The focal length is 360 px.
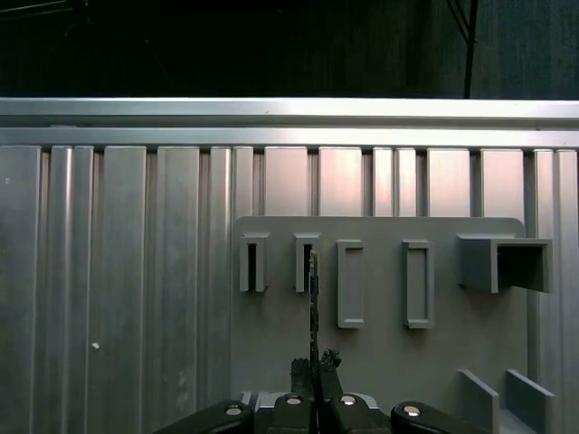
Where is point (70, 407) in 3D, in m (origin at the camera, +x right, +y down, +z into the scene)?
(-0.158, 0.134, 0.257)

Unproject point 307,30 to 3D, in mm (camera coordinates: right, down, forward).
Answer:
(58, -591, 1099)

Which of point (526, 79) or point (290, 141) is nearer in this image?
point (290, 141)

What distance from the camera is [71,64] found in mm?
1103

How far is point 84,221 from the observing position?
0.260 m

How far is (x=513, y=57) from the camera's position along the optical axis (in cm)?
109.5

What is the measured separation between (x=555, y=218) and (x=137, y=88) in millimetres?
1140

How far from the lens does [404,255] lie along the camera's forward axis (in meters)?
0.246

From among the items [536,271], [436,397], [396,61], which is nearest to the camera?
[536,271]

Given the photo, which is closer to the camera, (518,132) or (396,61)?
(518,132)

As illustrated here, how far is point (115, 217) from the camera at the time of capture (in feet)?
0.852

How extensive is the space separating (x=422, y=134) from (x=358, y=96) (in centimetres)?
89.4

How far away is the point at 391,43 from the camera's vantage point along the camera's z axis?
1.093m

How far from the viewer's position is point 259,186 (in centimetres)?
26.2

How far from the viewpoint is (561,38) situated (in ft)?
3.620

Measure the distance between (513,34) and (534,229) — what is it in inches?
45.23

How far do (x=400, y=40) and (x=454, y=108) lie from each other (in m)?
0.984

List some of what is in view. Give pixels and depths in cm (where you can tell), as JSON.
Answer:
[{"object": "grey slotted block", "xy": [307, 264]}, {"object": "grey plate", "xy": [380, 363], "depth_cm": 24.9}]
